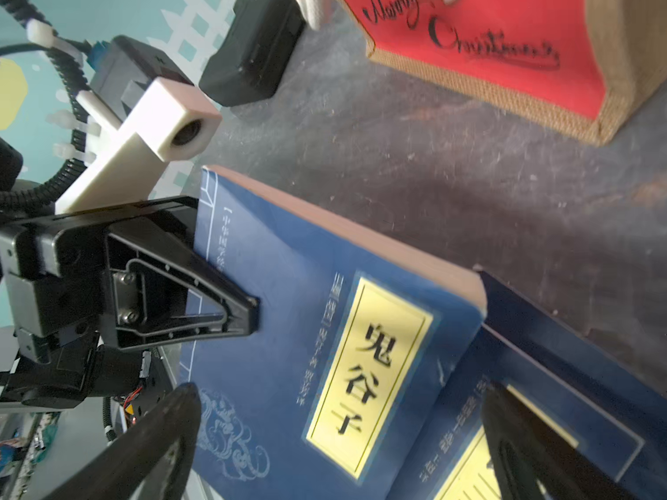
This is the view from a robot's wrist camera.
Sideways move to line up with the canvas bag at 497,50, please. Answer in cm. Leave out the unit. Positive means right.
Answer:
+9.6
End effector frame, image vertical: up or down toward the canvas bag at 497,50?
Answer:
up
Checking: how far is the canvas bag at 497,50 from my camera right now in cm? Leave out the unit.
Answer:
18.7
